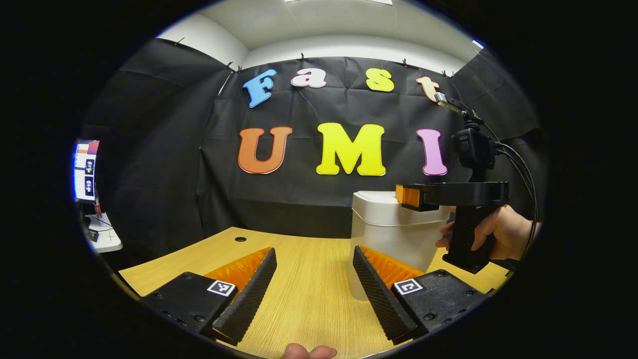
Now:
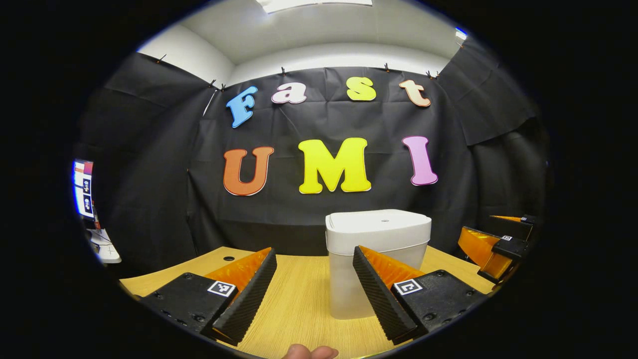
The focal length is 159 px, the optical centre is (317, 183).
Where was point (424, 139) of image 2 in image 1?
[437, 133]
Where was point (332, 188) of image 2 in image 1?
[348, 171]
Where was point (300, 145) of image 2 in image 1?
[319, 127]
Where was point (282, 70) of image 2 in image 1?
[301, 55]
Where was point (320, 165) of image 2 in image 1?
[338, 147]
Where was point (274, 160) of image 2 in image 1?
[292, 140]
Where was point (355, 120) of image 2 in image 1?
[373, 108]
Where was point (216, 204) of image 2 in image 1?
[229, 181]
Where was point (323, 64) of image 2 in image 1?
[343, 53]
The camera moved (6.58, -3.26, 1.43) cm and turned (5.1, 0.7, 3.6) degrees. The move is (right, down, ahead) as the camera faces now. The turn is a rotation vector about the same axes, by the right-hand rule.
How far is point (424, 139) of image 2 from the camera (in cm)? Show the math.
In image 1: (437, 133)
Lens distortion: too large to triangulate
Depth by eye ≈ 67.6 cm
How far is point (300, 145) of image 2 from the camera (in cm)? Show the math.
In image 1: (319, 127)
Lens distortion: too large to triangulate
Depth by eye ≈ 73.1 cm
